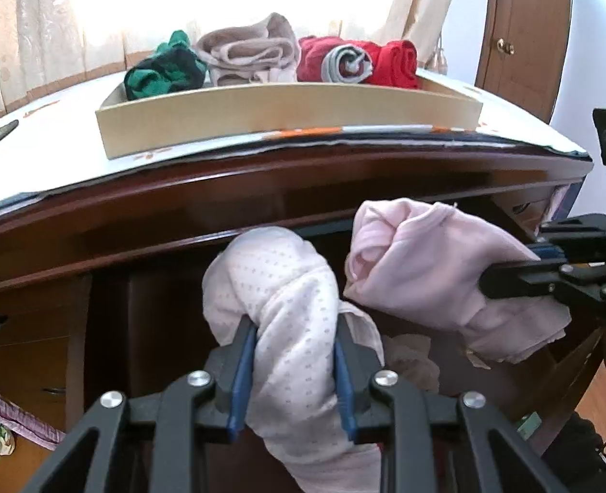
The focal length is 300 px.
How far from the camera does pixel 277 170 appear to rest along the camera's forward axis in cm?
14.7

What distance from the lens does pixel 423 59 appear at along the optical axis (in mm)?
699

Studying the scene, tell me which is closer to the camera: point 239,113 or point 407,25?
point 239,113

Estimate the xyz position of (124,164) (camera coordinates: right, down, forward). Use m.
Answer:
(-0.087, -0.040, 0.121)

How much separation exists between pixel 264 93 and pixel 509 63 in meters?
1.30

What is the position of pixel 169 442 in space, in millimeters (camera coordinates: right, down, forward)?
(-30, 44, 50)

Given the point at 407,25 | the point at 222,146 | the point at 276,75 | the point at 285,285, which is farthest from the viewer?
the point at 407,25

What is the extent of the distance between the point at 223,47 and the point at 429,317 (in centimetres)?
24.1

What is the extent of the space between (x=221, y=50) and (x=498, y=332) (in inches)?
10.85

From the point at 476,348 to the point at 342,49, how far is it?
269 mm

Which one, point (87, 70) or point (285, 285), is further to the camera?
point (87, 70)

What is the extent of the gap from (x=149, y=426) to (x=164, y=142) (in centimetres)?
13.8

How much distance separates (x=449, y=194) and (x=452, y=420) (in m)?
0.21

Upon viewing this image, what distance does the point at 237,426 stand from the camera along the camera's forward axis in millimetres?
65

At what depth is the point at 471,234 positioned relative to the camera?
118 mm

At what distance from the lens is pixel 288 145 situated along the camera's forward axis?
0.15 meters

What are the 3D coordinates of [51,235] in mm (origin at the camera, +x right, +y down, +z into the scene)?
(-134, -6, 115)

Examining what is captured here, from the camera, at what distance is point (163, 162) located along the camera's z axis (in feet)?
0.43

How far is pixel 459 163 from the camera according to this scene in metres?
0.20

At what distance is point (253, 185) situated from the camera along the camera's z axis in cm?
14.7

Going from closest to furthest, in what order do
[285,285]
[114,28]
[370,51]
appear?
1. [285,285]
2. [370,51]
3. [114,28]

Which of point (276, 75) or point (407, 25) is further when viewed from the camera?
point (407, 25)

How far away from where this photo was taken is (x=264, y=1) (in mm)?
476
